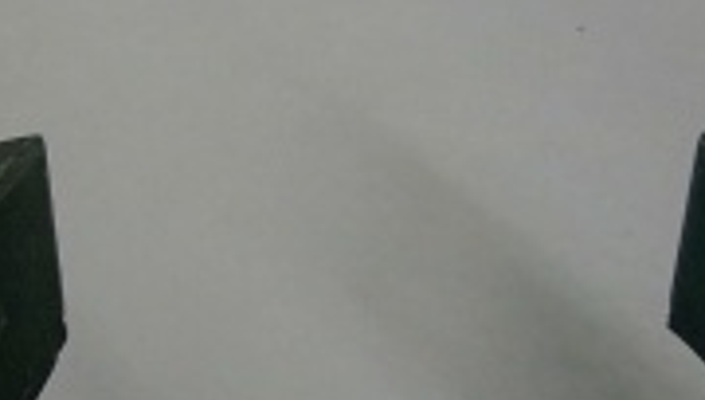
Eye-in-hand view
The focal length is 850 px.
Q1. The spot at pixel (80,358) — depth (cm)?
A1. 16.1

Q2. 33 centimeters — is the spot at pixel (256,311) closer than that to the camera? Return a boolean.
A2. true

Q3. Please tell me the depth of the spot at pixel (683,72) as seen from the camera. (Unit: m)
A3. 0.155

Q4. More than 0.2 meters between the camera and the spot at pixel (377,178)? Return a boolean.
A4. false

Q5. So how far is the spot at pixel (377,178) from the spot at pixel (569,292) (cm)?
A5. 4.1

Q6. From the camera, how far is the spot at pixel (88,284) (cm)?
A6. 16.8

